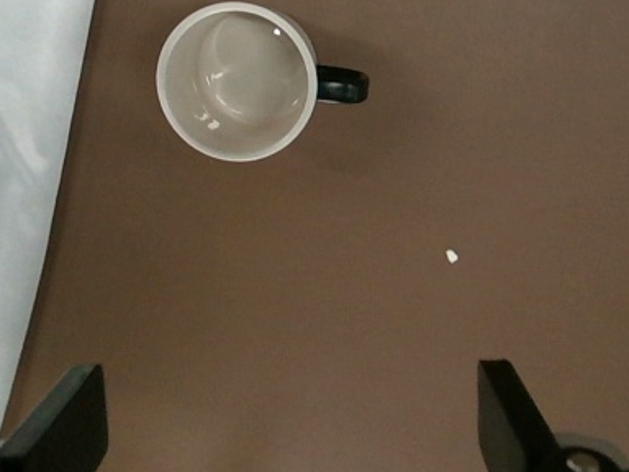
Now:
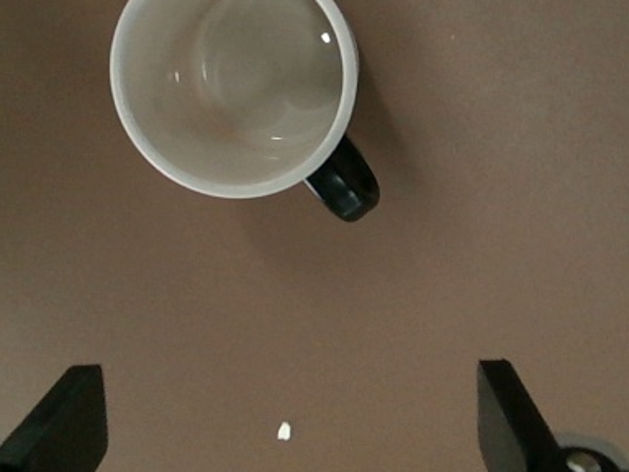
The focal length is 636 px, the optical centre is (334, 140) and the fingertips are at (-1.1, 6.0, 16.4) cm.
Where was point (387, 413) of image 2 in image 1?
[496, 194]
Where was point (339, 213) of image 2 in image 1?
[352, 101]
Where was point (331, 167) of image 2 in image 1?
[323, 81]
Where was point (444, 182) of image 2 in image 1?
[399, 40]
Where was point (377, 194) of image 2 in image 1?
[365, 75]
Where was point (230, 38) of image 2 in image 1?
[222, 73]
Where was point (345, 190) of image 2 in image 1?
[344, 87]
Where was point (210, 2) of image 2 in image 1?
[196, 60]
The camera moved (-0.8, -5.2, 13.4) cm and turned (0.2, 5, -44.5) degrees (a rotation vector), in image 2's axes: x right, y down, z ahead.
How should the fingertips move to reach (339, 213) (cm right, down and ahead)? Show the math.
Same point in image 1: (352, 101)
Lens distortion: small
Without the rotation = (352, 101) rotated by (-0.2, -5, 44.5) degrees = (323, 106)
Disparity in y = 106 - 213 = -107 px
Pixels from centre = 106 - 140 = -34 px
Depth = (focal length * move down - pixels from centre * move ahead) / disparity = (636 * (-5.2) - (-34) * 13.4) / (-107) = (-3307.2 - (-455.6)) / (-107) = -2851.6 / (-107) = 26.7 cm
Right of the camera = (x - centre x) * depth / focal length = (339 - 334) * 26.7 / 636 = 0.2 cm
Down from the camera = (y - centre y) * depth / focal length = (213 - 140) * 26.7 / 636 = 3.1 cm
Offset = (right, down, depth) - fingertips = (0.2, 3.1, 26.7) - (-1.1, 6.0, 16.4) = (1.3, -2.9, 10.3) cm
If I closed now, would that point be between the fingertips? no
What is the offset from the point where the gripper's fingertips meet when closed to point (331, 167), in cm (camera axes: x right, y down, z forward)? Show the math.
Same point in image 1: (323, 81)
Lens distortion: small
Without the rotation = (323, 81) rotated by (-0.2, -5, 44.5) degrees = (317, 72)
Disparity in y = 72 - 167 = -95 px
Pixels from centre = 72 - 140 = -68 px
Depth = (focal length * move down - pixels from centre * move ahead) / disparity = (636 * (-5.2) - (-68) * 13.4) / (-95) = (-3307.2 - (-911.2)) / (-95) = -2396 / (-95) = 25.2 cm
Right of the camera = (x - centre x) * depth / focal length = (331 - 334) * 25.2 / 636 = -0.1 cm
Down from the camera = (y - centre y) * depth / focal length = (167 - 140) * 25.2 / 636 = 1.1 cm
Offset = (right, down, depth) - fingertips = (-0.1, 1.1, 25.2) - (-1.1, 6.0, 16.4) = (1.0, -4.9, 8.8) cm
If I closed now, would that point be between the fingertips? no
